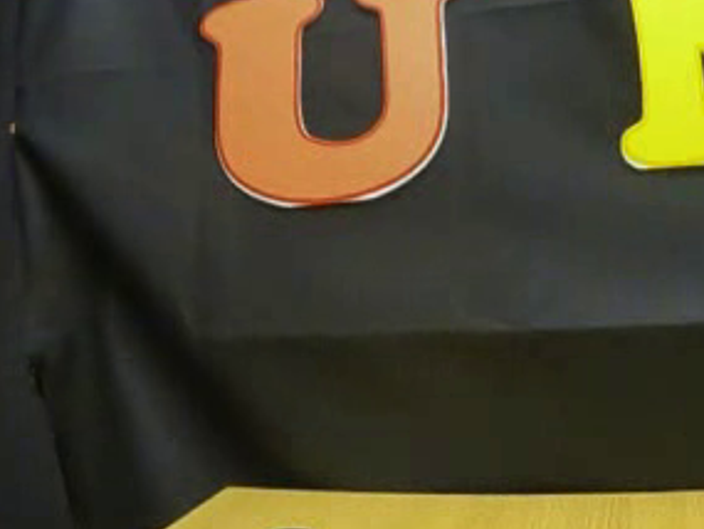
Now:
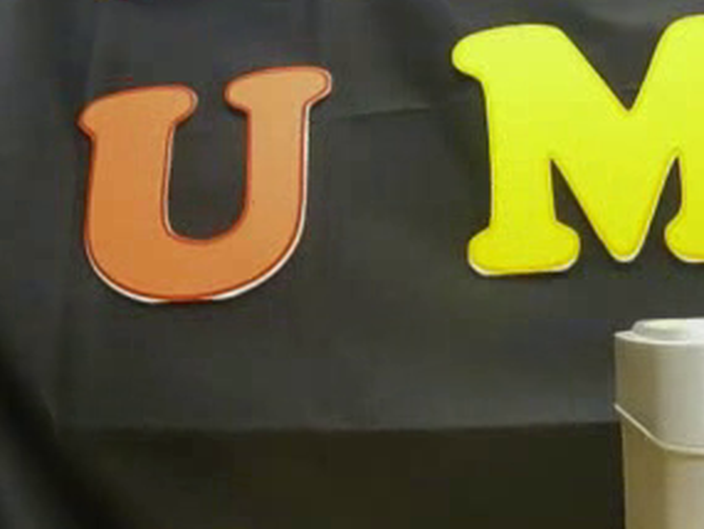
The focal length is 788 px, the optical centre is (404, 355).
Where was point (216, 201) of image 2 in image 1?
[352, 101]
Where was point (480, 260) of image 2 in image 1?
[634, 154]
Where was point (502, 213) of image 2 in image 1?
[654, 106]
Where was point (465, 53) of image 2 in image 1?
out of view
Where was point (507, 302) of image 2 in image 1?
[664, 196]
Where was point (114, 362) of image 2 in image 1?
[254, 269]
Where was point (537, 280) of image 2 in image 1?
[693, 174]
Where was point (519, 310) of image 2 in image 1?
[677, 204]
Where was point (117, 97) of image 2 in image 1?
[238, 3]
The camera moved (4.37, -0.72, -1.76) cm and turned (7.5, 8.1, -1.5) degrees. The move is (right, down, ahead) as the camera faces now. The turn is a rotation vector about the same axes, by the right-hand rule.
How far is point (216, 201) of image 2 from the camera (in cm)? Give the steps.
Match in image 1: (352, 101)
Lens distortion: too large to triangulate
Depth: about 80.1 cm
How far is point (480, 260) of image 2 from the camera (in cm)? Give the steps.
Match in image 1: (634, 154)
Lens distortion: too large to triangulate
Depth: about 74.7 cm
